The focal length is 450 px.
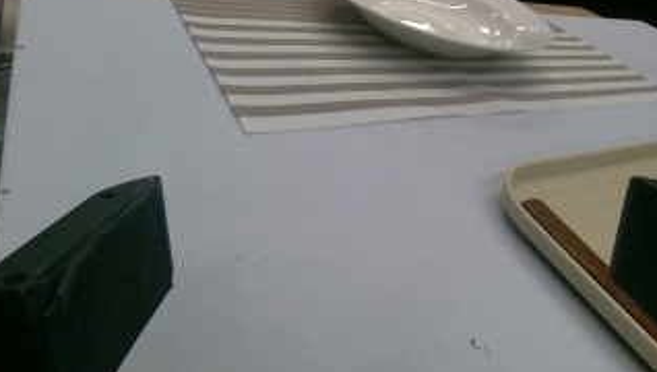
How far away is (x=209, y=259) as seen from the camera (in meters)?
0.176

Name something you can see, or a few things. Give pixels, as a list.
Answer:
- handle (606, 286)

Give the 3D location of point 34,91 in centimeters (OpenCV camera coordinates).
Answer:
(-15.0, -4.8, 23.2)

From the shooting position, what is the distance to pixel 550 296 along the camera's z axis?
0.195 m

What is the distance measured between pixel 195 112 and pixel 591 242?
22.0 centimetres

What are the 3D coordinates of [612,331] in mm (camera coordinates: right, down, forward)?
(121, 62, 185)

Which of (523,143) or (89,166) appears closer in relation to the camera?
(89,166)

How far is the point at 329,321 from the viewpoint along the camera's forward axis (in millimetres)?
165

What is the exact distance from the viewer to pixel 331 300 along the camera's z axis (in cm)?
17.2

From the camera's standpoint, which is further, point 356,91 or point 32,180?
point 356,91

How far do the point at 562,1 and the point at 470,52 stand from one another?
1.362 metres

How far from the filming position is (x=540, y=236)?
20.5cm

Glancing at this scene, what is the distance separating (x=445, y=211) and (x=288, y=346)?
0.359ft

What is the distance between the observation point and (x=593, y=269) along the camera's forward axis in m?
0.192

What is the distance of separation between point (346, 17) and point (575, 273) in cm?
30.1

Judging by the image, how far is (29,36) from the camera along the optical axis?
271 millimetres

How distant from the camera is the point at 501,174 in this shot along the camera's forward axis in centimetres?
26.2

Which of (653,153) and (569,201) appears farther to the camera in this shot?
(653,153)
